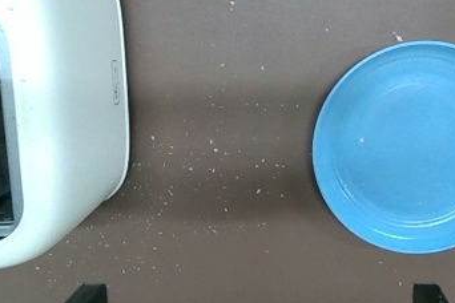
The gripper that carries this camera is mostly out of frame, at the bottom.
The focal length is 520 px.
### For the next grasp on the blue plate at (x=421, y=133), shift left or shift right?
right

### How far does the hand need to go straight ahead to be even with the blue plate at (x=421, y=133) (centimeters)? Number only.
32

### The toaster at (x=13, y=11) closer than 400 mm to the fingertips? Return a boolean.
true

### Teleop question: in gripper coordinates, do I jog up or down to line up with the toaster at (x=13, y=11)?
up

